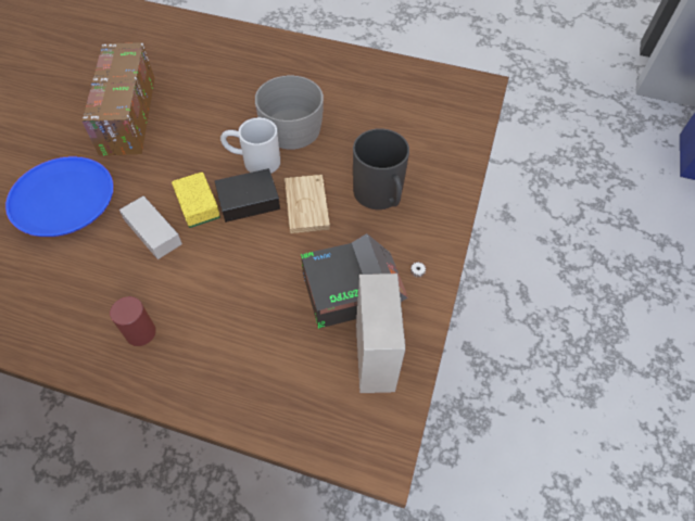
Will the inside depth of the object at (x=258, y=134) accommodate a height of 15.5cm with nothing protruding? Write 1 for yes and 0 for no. 0
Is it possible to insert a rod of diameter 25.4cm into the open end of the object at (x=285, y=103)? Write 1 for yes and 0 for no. 0
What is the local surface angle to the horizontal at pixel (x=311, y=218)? 1 degree.
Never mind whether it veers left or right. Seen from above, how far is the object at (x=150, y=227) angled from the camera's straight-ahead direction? 43 degrees.
